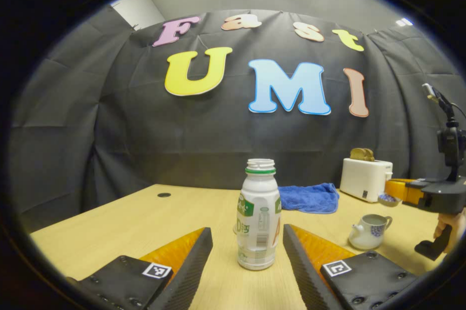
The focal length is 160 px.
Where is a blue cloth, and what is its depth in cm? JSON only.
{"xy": [310, 199], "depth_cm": 49.0}
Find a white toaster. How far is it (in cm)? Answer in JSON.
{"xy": [366, 174], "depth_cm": 48.4}
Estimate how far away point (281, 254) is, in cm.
25.2
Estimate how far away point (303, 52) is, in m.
0.633
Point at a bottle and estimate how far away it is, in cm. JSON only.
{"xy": [257, 229], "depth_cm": 19.5}
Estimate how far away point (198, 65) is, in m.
0.658
